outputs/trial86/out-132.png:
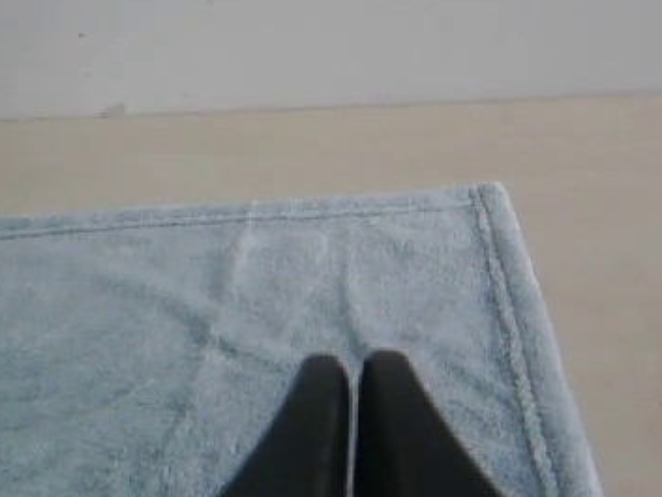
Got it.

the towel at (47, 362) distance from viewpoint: 457 millimetres
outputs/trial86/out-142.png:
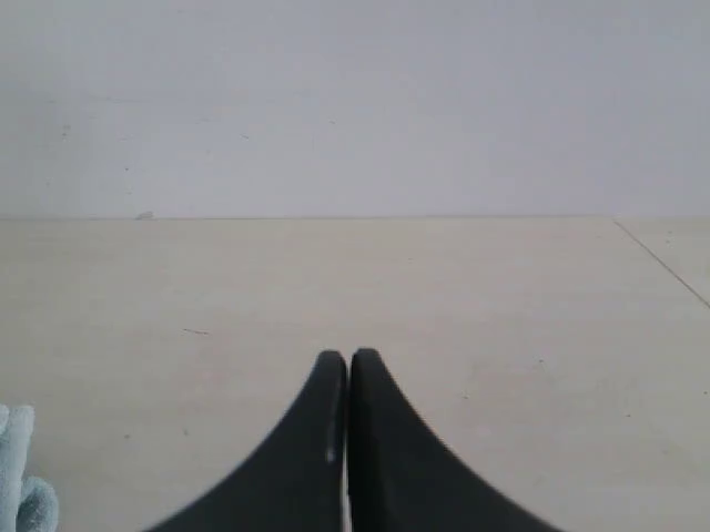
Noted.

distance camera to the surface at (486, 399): 409 millimetres
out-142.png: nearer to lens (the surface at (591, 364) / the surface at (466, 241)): The surface at (591, 364)
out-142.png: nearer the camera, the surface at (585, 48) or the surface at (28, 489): The surface at (28, 489)
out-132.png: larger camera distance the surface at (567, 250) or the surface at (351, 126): The surface at (351, 126)
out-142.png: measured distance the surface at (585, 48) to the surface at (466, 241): 245 millimetres
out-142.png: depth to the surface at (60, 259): 594 millimetres
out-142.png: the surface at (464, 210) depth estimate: 699 millimetres
